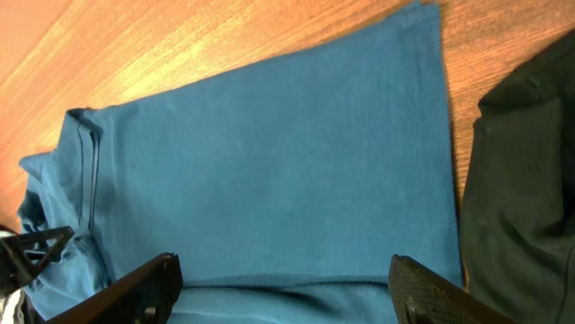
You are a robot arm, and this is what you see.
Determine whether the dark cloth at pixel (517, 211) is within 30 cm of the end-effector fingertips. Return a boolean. True
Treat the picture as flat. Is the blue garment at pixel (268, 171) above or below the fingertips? Above.
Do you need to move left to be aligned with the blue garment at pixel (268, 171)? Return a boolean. True
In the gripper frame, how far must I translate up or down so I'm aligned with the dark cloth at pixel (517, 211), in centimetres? Down by 2.9 cm.
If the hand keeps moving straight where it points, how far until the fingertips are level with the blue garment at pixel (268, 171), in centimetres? 18.9 cm.
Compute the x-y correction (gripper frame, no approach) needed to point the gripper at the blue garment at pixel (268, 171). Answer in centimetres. Left by 1.8 cm; down by 5.9 cm.
